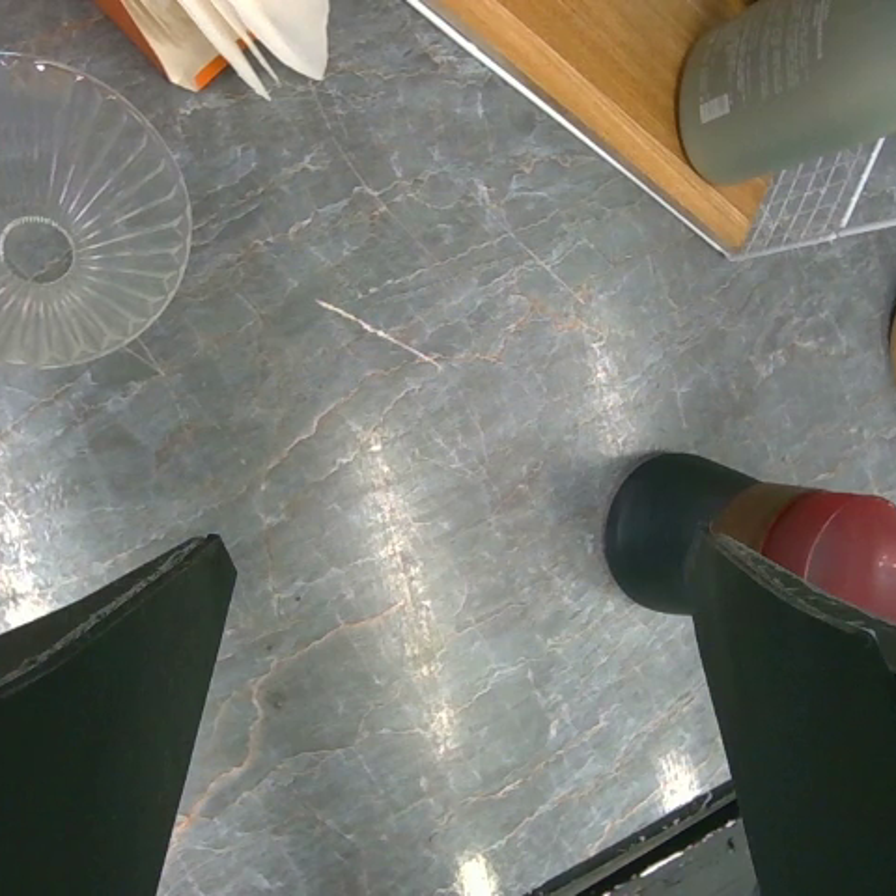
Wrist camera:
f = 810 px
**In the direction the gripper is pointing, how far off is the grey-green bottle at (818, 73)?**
about 26.5 cm

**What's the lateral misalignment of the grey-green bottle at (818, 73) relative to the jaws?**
right 15.5 cm

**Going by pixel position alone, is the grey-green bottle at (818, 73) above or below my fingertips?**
above

